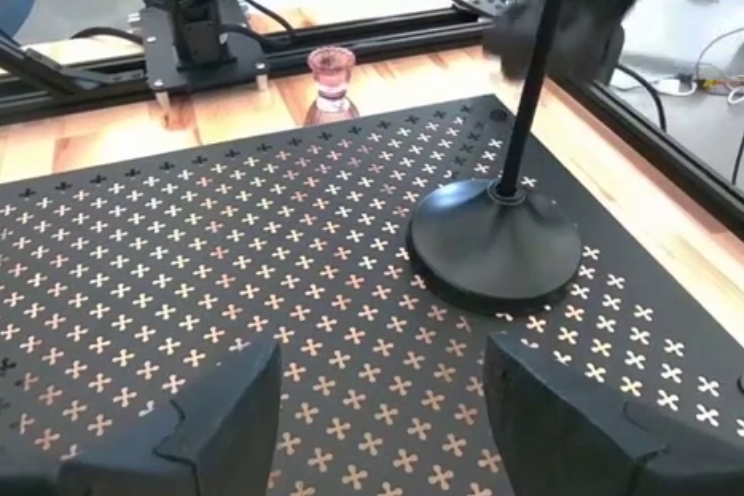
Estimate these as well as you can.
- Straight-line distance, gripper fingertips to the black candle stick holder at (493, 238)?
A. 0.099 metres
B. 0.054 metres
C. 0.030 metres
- A
